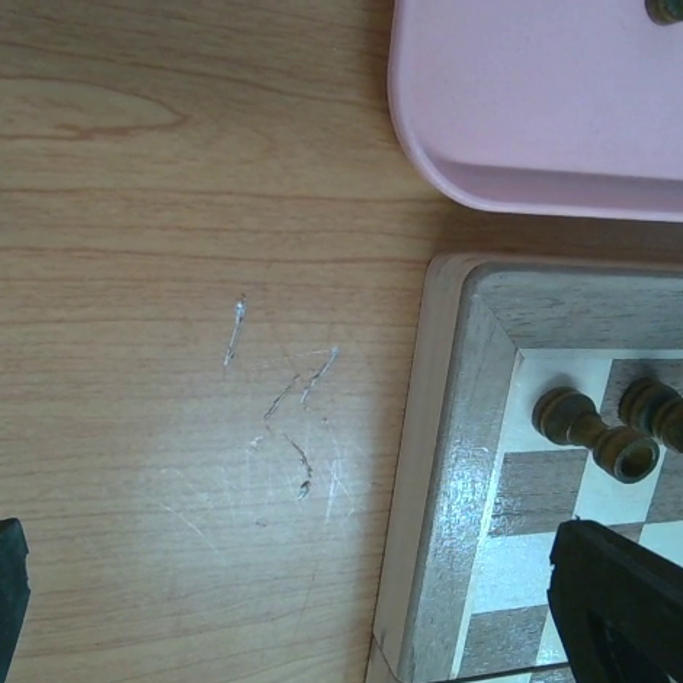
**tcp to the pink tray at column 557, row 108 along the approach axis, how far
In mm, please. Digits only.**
106

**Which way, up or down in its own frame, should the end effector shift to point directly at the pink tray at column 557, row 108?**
up

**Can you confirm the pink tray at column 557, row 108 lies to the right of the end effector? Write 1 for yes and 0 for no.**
1

